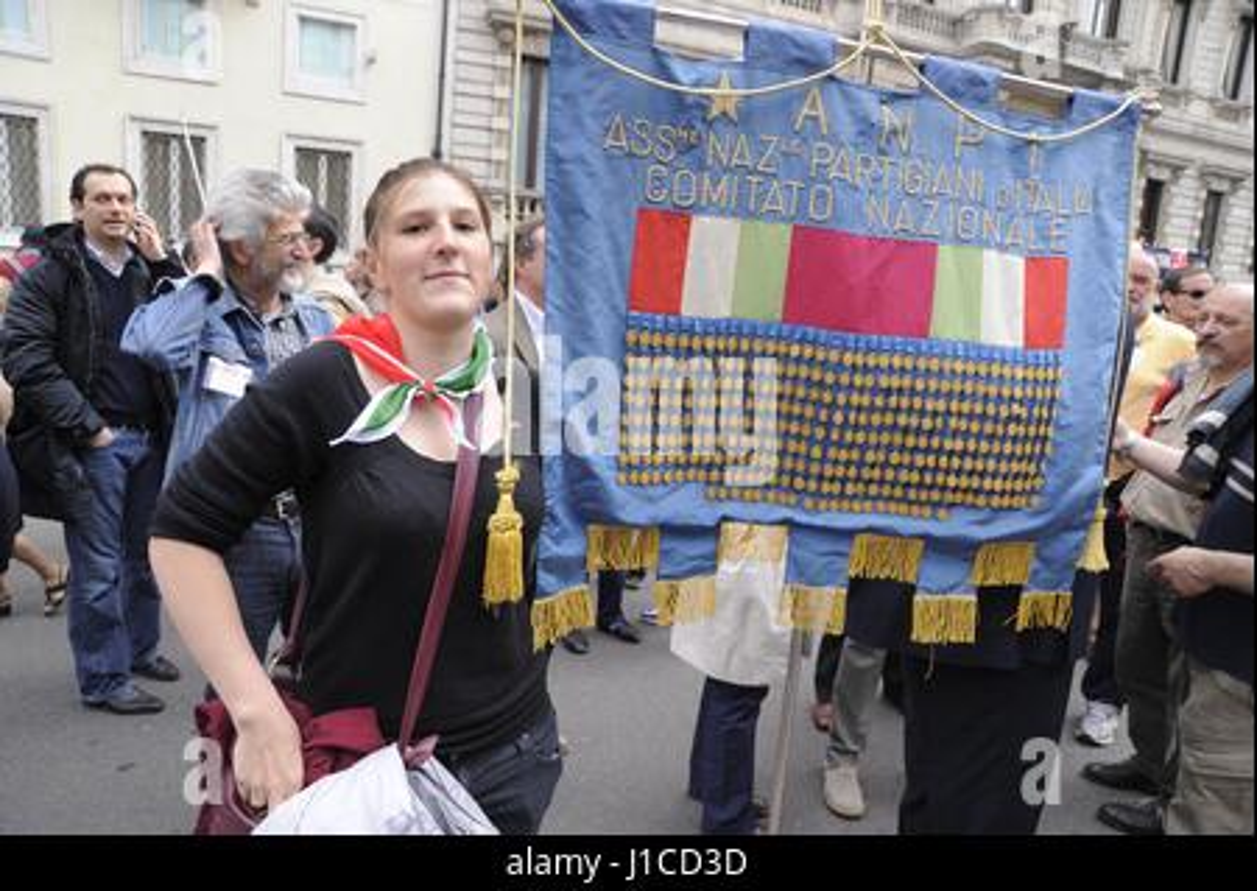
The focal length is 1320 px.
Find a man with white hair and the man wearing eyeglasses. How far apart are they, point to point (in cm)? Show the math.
Man with white hair: at (236, 356), depth ≈ 303.2 cm
Man wearing eyeglasses: at (1132, 411), depth ≈ 397.1 cm
Difference in the image plane ≈ 242.3 cm
Depth difference = 397.1 − 303.2 = 93.9 cm
Distance = √(difference in the image plane² + depth difference²) = √(242.3² + 93.9²) = 259.9 cm
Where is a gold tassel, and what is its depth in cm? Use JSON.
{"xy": [504, 543], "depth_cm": 189.5}
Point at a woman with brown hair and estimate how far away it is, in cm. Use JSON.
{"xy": [375, 518], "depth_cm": 188.6}
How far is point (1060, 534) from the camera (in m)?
2.11
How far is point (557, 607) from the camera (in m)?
2.05
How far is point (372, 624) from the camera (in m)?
1.95
